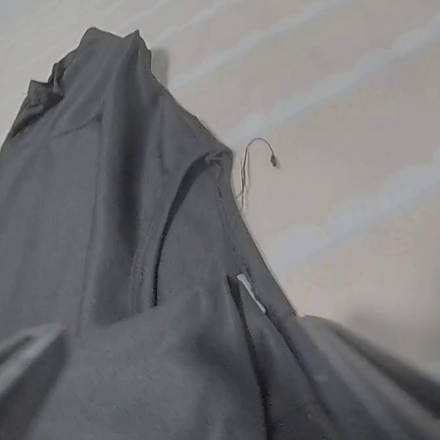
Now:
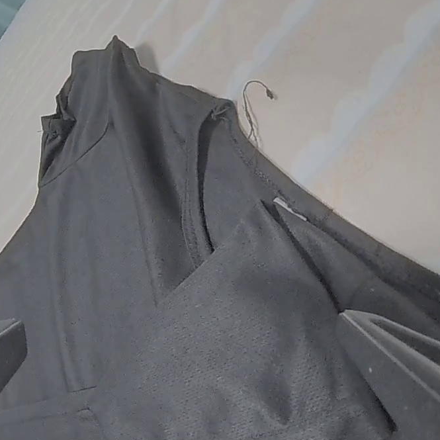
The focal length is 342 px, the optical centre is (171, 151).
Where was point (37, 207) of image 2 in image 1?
out of view
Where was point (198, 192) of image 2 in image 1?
[162, 232]
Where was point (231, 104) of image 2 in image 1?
[230, 154]
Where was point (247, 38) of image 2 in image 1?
[270, 91]
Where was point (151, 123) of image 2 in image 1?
[140, 137]
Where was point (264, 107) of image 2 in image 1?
[262, 172]
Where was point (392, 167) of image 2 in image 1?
[371, 291]
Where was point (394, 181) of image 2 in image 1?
[368, 307]
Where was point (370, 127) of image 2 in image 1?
[364, 240]
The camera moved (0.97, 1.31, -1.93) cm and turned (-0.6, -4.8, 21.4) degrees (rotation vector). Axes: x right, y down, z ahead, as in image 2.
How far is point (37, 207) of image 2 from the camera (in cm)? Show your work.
Same point in image 1: out of view, so can't triangulate
Depth ≈ 34.4 cm
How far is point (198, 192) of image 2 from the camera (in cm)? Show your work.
Same point in image 1: (162, 232)
Lens distortion: small
With the camera's turn undone = (162, 232) rotated by (0.6, 4.8, -21.4) degrees = (220, 221)
Parallax in y = 221 − 192 = 29 px
Pixels from centre = 221 − 151 = 70 px
Depth = (focal length × move down − pixels from centre × move ahead) / parallax = (342 × 1.31 − 70 × (-1.93)) / 29 = (448.02 − (-135.1)) / 29 = 583.12 / 29 = 20.1 cm
